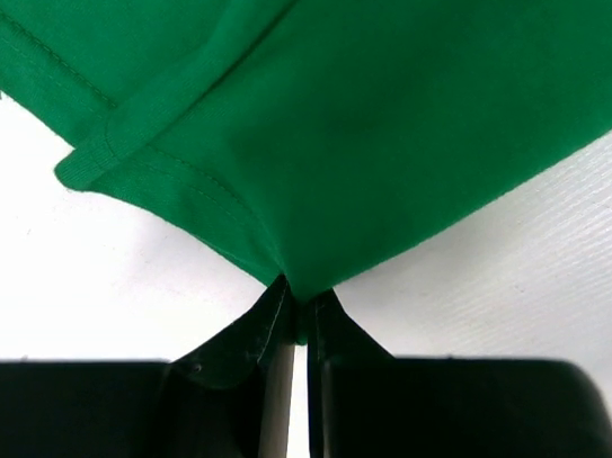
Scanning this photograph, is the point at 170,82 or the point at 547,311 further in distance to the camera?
the point at 547,311

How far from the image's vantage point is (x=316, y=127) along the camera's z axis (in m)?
0.117

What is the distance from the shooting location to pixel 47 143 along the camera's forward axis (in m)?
0.136

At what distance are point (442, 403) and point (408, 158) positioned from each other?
9.2cm

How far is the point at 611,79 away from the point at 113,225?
0.149 meters

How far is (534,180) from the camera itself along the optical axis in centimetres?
11.7

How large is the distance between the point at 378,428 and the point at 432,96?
90mm

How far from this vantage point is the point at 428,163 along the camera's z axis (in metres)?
0.116

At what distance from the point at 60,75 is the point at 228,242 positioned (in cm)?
6.5

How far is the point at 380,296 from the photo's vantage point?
0.150 meters

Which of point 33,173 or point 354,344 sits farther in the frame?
point 33,173

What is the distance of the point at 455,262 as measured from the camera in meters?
0.137

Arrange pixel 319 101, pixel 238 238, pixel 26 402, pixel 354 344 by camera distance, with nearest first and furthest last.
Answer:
pixel 26 402
pixel 354 344
pixel 319 101
pixel 238 238

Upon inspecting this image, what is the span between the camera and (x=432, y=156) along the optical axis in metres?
0.115

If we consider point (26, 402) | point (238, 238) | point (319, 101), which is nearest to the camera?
point (26, 402)

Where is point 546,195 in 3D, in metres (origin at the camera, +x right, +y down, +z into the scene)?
(0.066, -0.009, 0.119)

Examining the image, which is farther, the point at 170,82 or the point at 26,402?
the point at 170,82

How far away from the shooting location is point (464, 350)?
15.8 cm

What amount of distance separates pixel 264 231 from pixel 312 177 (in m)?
0.024

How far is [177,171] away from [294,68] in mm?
46

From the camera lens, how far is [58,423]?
1.25 inches

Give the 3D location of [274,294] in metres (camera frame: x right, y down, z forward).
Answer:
(-0.009, 0.019, 0.125)

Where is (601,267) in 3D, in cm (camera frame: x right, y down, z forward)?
(8.9, 1.2, 12.8)
